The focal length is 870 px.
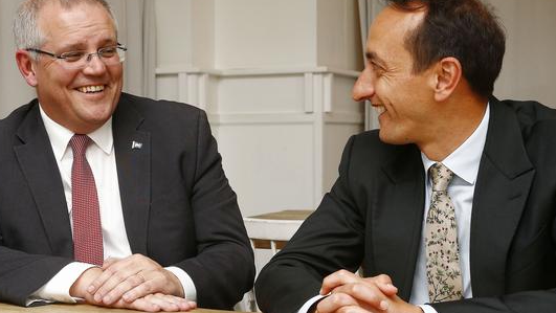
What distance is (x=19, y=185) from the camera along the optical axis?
2349 mm

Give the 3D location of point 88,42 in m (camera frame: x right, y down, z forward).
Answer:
(-0.51, -0.31, 2.35)

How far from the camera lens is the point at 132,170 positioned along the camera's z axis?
2422mm

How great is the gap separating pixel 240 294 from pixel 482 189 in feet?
2.47

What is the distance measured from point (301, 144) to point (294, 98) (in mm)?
307

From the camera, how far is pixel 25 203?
2334 mm

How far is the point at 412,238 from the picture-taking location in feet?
6.49

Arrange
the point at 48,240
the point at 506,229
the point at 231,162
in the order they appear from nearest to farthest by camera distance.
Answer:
the point at 506,229
the point at 48,240
the point at 231,162

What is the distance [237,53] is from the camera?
231 inches

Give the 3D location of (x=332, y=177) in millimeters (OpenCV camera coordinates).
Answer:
(365, 140, 5855)

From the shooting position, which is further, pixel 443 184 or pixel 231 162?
pixel 231 162

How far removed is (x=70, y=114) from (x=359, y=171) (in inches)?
32.7

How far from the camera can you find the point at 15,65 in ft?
14.9

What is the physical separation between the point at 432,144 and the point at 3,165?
1166mm

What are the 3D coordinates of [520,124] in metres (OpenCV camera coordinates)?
(0.56, -0.07, 2.01)

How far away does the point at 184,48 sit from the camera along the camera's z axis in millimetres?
5680

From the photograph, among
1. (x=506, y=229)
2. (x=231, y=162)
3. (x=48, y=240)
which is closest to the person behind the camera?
(x=506, y=229)

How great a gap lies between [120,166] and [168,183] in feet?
0.45

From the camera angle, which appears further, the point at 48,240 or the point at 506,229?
the point at 48,240

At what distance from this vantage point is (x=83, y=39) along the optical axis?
2340 mm

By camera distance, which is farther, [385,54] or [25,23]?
[25,23]

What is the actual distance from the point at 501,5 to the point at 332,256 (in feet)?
14.9

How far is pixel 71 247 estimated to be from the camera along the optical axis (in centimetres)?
232
